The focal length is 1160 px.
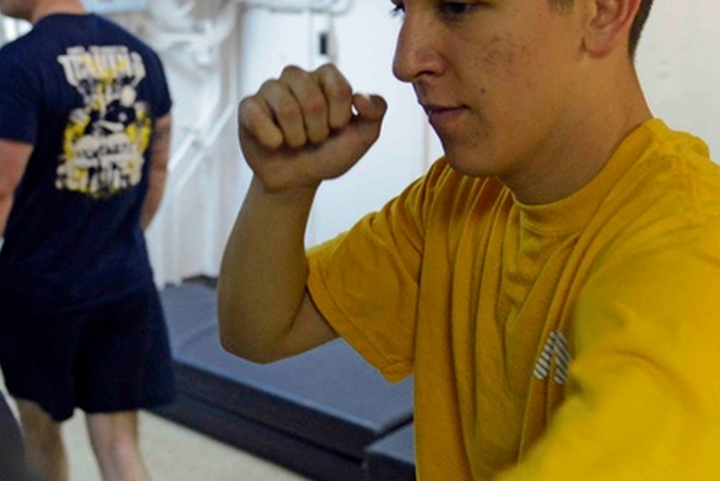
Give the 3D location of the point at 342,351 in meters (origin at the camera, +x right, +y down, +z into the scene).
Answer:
(-0.07, 0.42, 4.49)

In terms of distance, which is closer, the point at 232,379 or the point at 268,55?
the point at 232,379

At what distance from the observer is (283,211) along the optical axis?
147 centimetres

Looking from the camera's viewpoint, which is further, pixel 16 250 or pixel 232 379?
pixel 232 379

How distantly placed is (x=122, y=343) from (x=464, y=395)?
6.51 feet

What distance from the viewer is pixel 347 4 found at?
509 cm

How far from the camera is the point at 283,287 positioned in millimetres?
1537

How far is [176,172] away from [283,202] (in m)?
4.28

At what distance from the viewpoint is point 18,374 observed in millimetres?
3176

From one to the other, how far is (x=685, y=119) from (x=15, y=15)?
7.86 feet

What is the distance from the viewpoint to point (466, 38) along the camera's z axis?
3.94ft

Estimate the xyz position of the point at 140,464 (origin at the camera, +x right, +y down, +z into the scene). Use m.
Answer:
(-0.61, 0.62, 3.21)

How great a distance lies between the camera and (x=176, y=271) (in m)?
5.80

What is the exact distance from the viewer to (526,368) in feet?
4.21

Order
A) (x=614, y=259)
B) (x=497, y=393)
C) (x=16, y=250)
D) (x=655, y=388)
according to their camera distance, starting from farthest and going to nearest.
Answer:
(x=16, y=250)
(x=497, y=393)
(x=614, y=259)
(x=655, y=388)

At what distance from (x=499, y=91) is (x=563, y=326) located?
25cm

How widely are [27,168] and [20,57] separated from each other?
0.31 metres

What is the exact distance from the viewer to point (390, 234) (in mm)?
1530

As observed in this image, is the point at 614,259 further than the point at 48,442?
No

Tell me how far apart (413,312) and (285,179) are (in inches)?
9.9

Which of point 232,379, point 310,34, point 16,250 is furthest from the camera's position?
point 310,34

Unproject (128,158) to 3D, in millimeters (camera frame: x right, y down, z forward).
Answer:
(-657, -233, 3225)

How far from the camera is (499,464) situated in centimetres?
135
